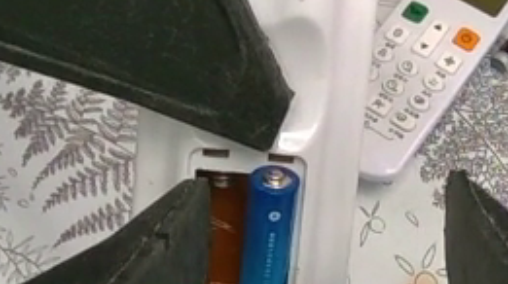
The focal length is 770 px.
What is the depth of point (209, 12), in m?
0.144
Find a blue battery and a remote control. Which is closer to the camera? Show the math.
Blue battery: pixel (275, 187), depth ~ 15.5 cm
Remote control: pixel (446, 24), depth ~ 33.8 cm
Comparison: 15.5 < 33.8
Closer: blue battery
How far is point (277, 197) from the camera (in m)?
0.154
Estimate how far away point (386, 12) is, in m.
0.368
